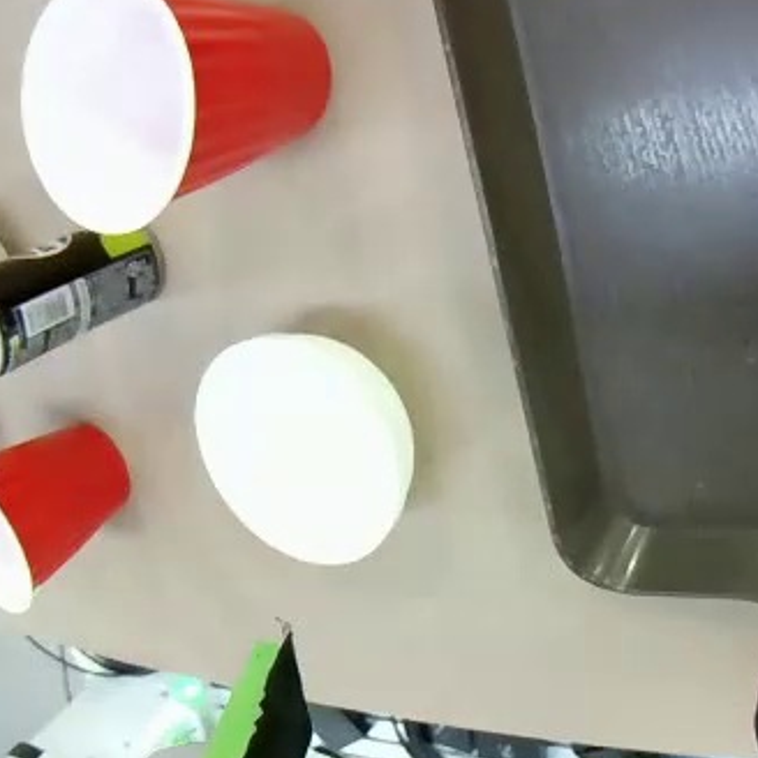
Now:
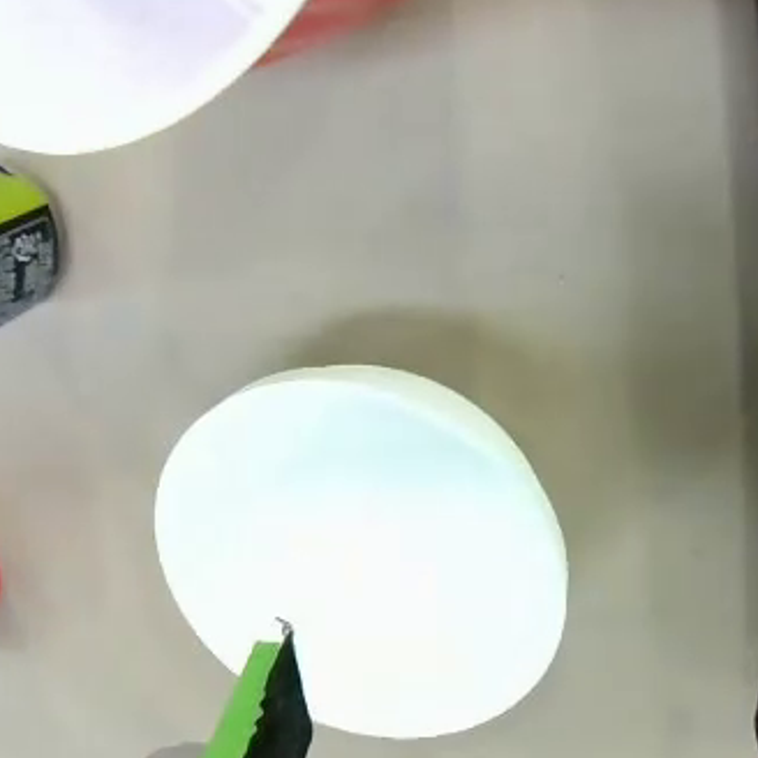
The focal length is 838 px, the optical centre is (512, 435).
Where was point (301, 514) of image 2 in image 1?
[267, 417]
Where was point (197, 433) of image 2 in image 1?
[211, 369]
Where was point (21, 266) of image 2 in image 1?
[133, 279]
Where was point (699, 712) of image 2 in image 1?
[549, 584]
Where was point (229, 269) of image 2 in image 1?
[249, 281]
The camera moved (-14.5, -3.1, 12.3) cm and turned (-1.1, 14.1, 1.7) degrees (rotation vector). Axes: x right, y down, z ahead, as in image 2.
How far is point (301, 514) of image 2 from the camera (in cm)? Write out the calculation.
In image 1: (267, 417)
Lens distortion: small
Corrected for the turn = (267, 417) rotated by (1.1, -14.1, -1.7) degrees = (19, 409)
Parallax in x = 19 − 301 = -282 px
Pixels from centre = 19 − 512 = -493 px
Depth = (focal length × move right − pixels from centre × move ahead) ÷ parallax = (838 × (-14.5) − (-493) × 12.3) ÷ (-282) = (-12151 − (-6063.9)) ÷ (-282) = -6087.1 ÷ (-282) = 21.6 cm
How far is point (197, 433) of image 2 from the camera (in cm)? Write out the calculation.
In image 1: (211, 369)
Lens distortion: too large to triangulate
Depth by eye ≈ 19.6 cm
